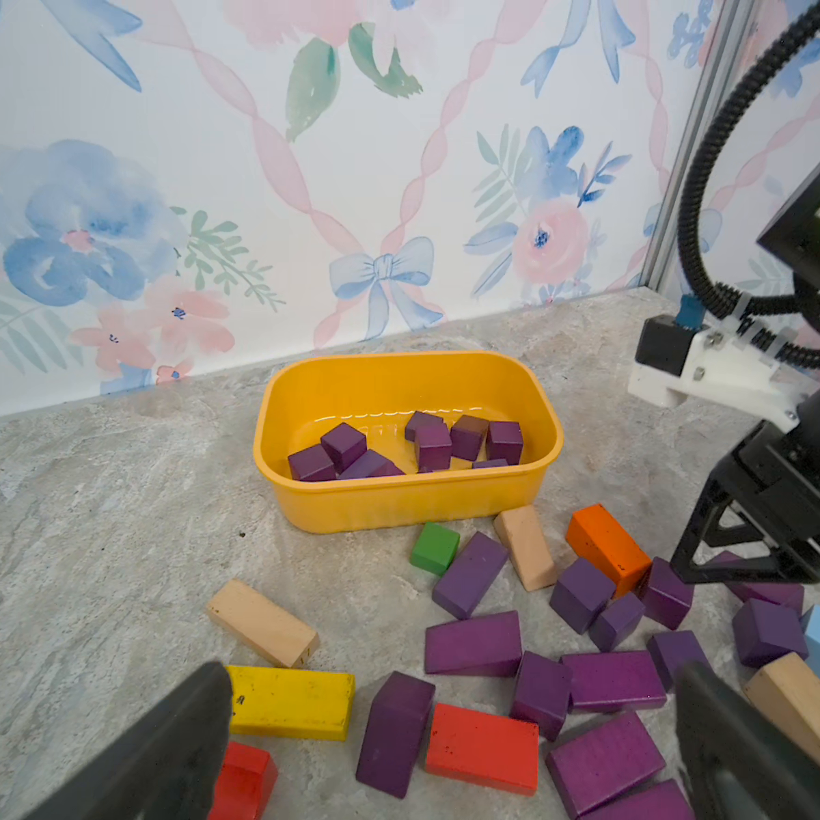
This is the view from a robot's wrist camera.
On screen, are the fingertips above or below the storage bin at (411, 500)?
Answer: Below.
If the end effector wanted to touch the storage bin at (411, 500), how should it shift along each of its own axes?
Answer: Left 3.3 centimeters; down 12.1 centimeters; forward 21.9 centimeters.
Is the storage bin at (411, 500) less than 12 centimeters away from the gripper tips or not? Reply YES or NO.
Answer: NO.
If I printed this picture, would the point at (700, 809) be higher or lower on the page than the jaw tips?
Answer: Lower.
